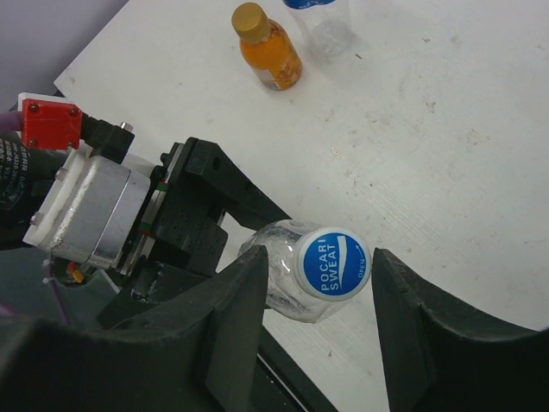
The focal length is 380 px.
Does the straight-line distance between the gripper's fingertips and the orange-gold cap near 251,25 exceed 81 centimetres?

No.

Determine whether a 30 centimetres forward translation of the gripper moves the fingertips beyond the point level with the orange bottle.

No.

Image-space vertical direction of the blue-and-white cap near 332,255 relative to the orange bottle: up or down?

Down.

